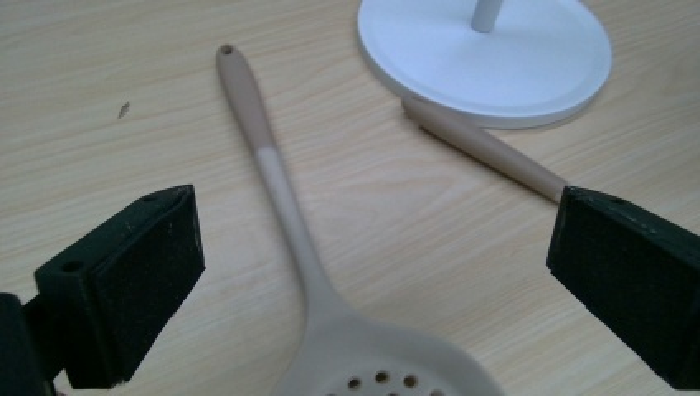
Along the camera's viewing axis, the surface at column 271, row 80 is 27.7 cm out.
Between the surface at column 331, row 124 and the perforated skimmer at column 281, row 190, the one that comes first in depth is the perforated skimmer at column 281, row 190.
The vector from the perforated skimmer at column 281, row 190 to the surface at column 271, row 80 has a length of 11.4 cm.
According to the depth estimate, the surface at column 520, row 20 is 30.9 cm from the camera.
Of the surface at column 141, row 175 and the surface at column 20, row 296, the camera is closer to the surface at column 20, row 296.
